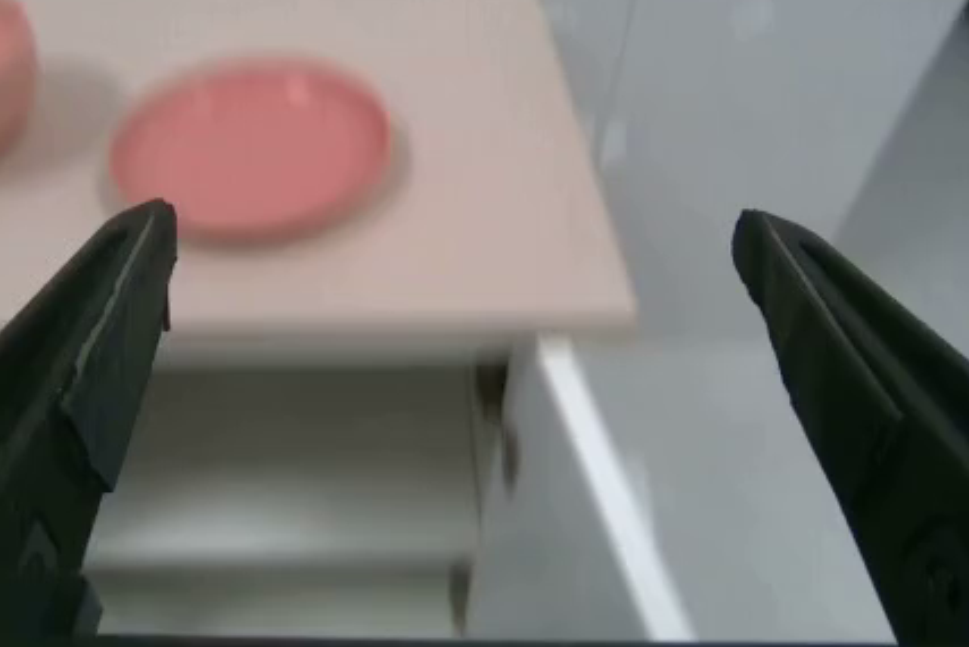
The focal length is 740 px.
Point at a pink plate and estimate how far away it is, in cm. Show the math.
Position in the image: (255, 141)
Endpoints: (112, 149), (389, 149)
Apparent size = 389 - 112 = 277 px
Physical size: about 17.6 cm
Distance from the camera = focal length * physical size / apparent size = 740 * 17.6 / 277 = 47.0 cm
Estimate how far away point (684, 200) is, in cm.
116.5
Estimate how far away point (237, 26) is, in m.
0.621
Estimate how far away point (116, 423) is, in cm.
10.2
